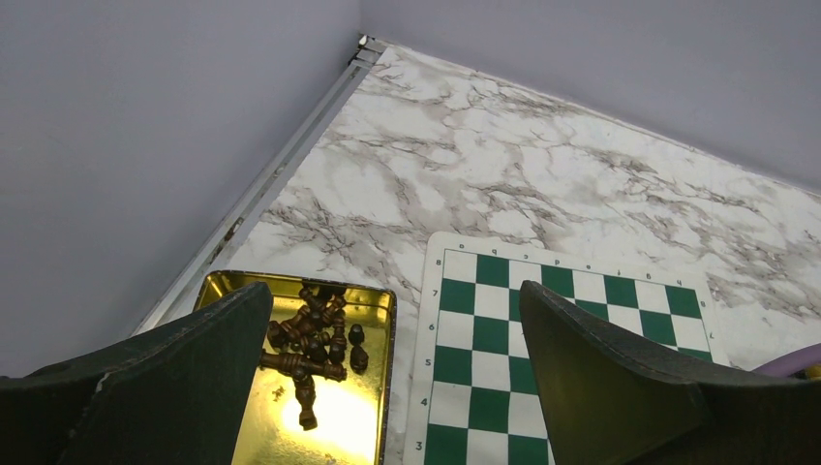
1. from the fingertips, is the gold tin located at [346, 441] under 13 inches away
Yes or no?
yes
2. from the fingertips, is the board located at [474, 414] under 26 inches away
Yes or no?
yes
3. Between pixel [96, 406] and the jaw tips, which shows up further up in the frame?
the jaw tips
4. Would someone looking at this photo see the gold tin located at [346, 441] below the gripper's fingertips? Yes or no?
yes
